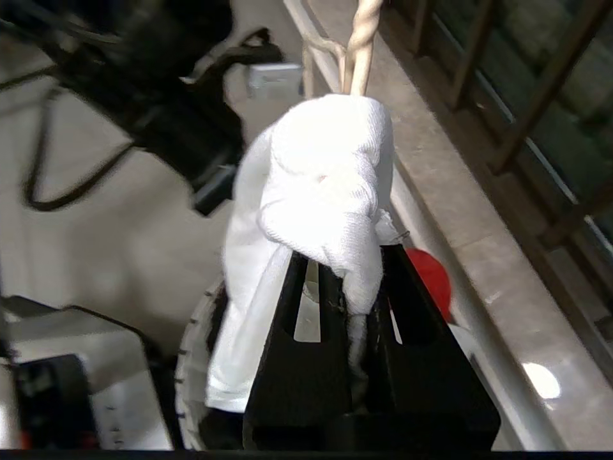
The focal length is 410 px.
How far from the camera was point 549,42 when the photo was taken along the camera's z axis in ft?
1.541

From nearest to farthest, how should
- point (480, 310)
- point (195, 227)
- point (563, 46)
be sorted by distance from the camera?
1. point (563, 46)
2. point (480, 310)
3. point (195, 227)

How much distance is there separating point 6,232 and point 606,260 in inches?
52.02

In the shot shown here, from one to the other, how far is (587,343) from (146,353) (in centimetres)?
62.9

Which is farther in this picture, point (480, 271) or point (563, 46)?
point (480, 271)

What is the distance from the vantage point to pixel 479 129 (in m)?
0.637

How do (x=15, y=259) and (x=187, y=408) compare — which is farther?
(x=15, y=259)

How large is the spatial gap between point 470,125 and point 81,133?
1046 mm

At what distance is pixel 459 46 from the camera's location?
0.643m

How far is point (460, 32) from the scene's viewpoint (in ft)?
2.058

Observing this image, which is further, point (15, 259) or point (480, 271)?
point (15, 259)

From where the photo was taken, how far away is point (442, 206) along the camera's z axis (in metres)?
0.671

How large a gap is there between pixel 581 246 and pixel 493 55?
28.6 centimetres

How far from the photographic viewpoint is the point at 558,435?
529 millimetres

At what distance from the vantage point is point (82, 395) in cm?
63.6

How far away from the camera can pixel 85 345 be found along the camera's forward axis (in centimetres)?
66.8

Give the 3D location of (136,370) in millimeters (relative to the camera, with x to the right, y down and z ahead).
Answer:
(-252, 208, 612)

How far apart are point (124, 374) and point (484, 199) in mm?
617

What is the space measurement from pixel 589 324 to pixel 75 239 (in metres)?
1.088

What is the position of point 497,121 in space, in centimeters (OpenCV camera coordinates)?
(28.4, -16.2, 61.3)

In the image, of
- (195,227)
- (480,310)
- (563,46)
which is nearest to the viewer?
(563,46)

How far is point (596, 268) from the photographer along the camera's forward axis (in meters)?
0.544

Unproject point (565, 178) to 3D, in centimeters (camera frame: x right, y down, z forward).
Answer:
(34.4, -6.8, 54.3)
